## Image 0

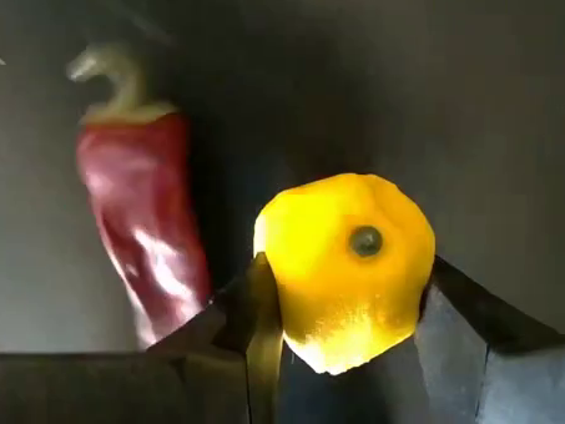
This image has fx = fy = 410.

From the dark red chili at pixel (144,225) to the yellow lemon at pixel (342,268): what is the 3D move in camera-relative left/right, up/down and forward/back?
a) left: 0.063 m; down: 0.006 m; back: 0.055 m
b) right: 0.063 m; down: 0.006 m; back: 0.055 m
b
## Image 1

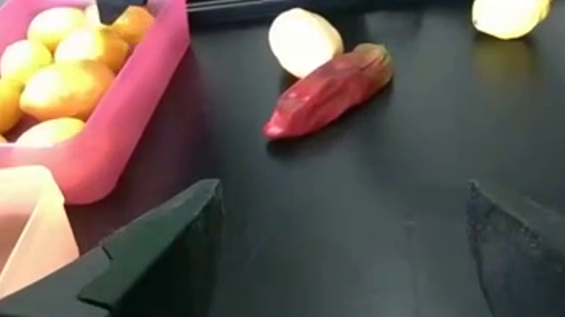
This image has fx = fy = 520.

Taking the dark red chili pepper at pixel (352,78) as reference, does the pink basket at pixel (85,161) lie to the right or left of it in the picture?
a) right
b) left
b
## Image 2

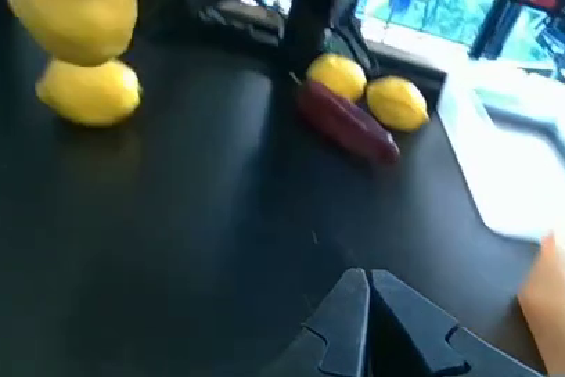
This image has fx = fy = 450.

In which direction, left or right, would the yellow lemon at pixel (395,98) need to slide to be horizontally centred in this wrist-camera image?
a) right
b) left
b
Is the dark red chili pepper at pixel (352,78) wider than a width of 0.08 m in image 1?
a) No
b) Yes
a
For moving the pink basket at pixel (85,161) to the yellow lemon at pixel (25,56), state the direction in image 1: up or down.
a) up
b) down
a
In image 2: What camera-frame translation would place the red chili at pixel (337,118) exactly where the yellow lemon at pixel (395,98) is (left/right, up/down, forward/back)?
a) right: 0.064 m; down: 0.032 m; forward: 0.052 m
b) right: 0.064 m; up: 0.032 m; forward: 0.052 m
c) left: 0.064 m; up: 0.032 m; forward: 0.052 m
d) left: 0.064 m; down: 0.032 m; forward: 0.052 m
b
